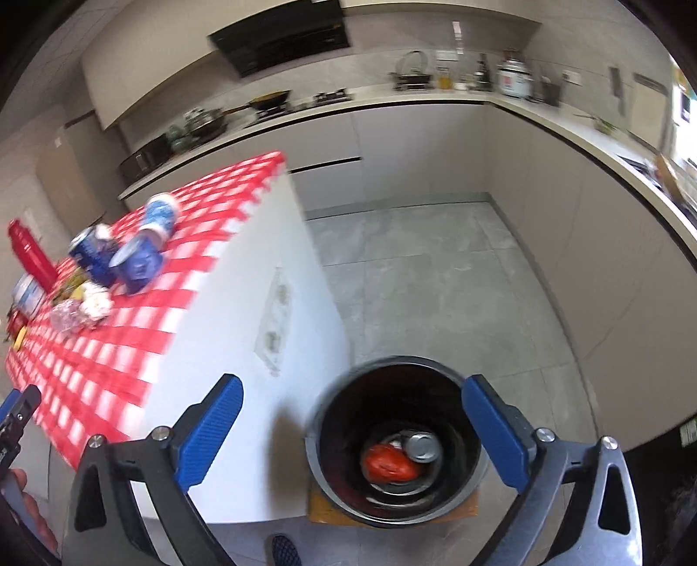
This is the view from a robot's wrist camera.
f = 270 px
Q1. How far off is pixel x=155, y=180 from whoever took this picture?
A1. That's 65.4 in.

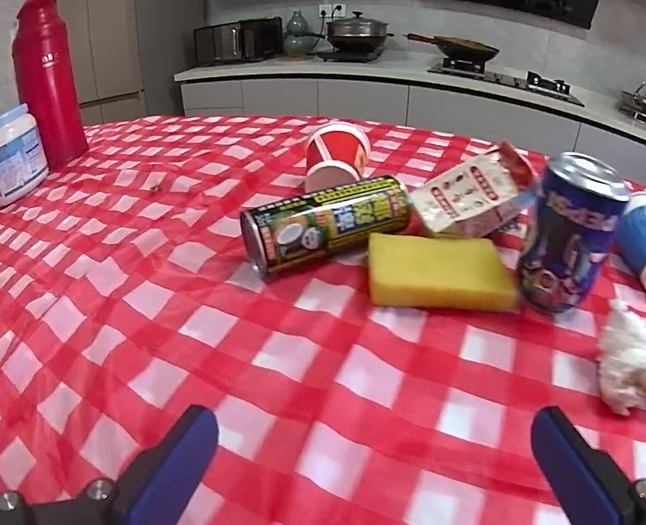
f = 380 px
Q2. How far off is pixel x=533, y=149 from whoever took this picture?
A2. That's 57.2 in.

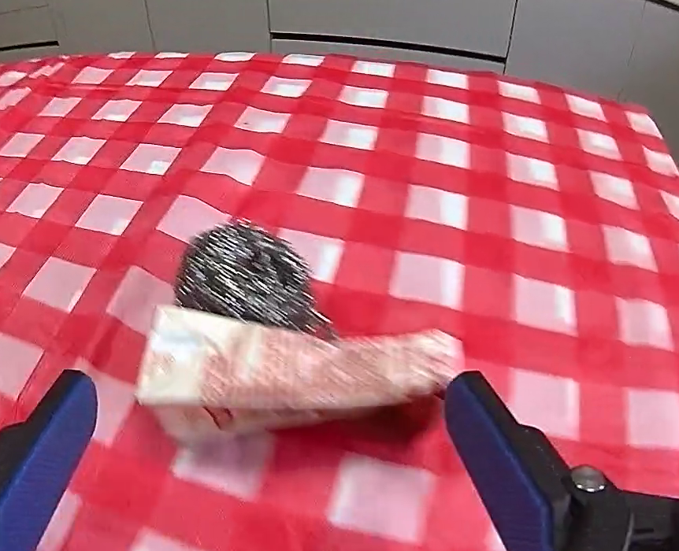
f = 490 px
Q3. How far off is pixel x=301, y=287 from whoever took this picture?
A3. That's 7.8 in.

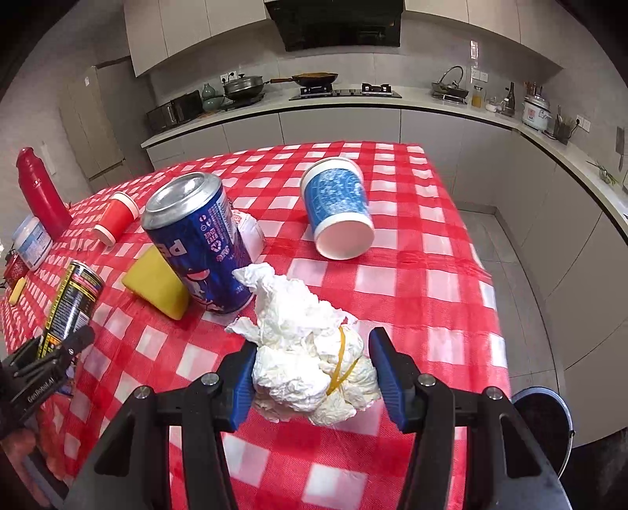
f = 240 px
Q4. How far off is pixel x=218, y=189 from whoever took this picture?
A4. That's 5.5 in.

